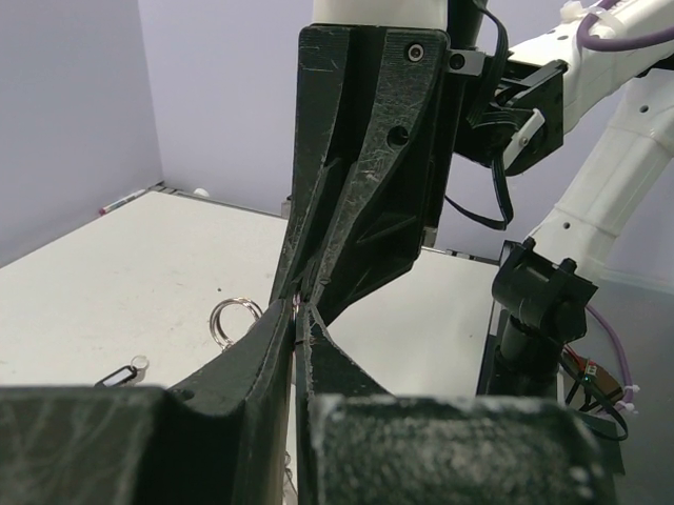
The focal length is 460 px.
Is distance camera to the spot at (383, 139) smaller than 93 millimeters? no
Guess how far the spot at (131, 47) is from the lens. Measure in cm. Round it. around 85 centimeters
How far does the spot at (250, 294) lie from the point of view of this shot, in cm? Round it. around 64 centimeters
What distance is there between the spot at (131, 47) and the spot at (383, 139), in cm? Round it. around 87 centimeters
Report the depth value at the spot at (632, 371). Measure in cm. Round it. around 55 centimeters
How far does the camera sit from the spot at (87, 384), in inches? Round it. around 19 inches
